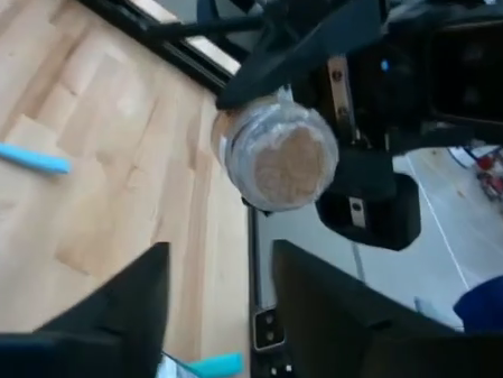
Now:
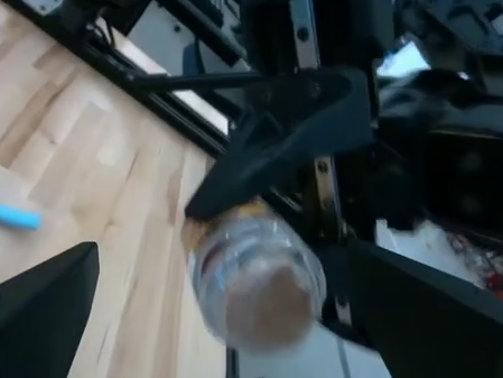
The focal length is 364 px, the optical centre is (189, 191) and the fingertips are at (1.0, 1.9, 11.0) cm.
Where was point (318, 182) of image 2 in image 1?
[333, 91]
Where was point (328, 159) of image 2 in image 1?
[342, 67]
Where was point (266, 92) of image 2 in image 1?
[284, 7]
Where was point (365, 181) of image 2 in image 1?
[376, 88]
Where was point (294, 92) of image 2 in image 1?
[309, 0]
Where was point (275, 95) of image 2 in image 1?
[292, 8]
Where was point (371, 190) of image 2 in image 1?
[381, 93]
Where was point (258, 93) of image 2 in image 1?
[276, 10]
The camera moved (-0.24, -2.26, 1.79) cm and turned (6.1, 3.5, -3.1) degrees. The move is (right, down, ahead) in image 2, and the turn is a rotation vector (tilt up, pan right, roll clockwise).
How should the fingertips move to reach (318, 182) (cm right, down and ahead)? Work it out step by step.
Same point in image 1: (333, 91)
Lens distortion: small
Without the rotation = (333, 91) rotated by (-6.1, -3.5, 3.1) degrees = (309, 140)
Disparity in y = 140 − 182 = -42 px
Pixels from centre = 140 − 191 = -51 px
Depth = (focal length × move down − pixels from centre × move ahead) ÷ disparity = (364 × (-2.26) − (-51) × 1.79) ÷ (-42) = (-822.64 − (-91.29)) ÷ (-42) = -731.35 ÷ (-42) = 17.4 cm
Right of the camera = (x − centre x) × depth ÷ focal length = (318 − 189) × 17.4 ÷ 364 = 6.2 cm
Down from the camera = (y − centre y) × depth ÷ focal length = (182 − 191) × 17.4 ÷ 364 = -0.4 cm
Offset = (right, down, depth) − fingertips = (6.2, -0.4, 17.4) − (1.0, 1.9, 11.0) = (5.2, -2.3, 6.4) cm
Would the fingertips close on that exact spot? no
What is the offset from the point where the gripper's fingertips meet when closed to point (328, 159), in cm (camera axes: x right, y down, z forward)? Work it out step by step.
Same point in image 1: (342, 67)
Lens distortion: small
Without the rotation = (342, 67) rotated by (-6.1, -3.5, 3.1) degrees = (318, 119)
Disparity in y = 119 − 159 = -40 px
Pixels from centre = 119 − 191 = -72 px
Depth = (focal length × move down − pixels from centre × move ahead) ÷ disparity = (364 × (-2.26) − (-72) × 1.79) ÷ (-40) = (-822.64 − (-128.88)) ÷ (-40) = -693.76 ÷ (-40) = 17.3 cm
Right of the camera = (x − centre x) × depth ÷ focal length = (328 − 189) × 17.3 ÷ 364 = 6.6 cm
Down from the camera = (y − centre y) × depth ÷ focal length = (159 − 191) × 17.3 ÷ 364 = -1.5 cm
Offset = (right, down, depth) − fingertips = (6.6, -1.5, 17.3) − (1.0, 1.9, 11.0) = (5.6, -3.4, 6.3) cm
Would the fingertips close on that exact spot? no
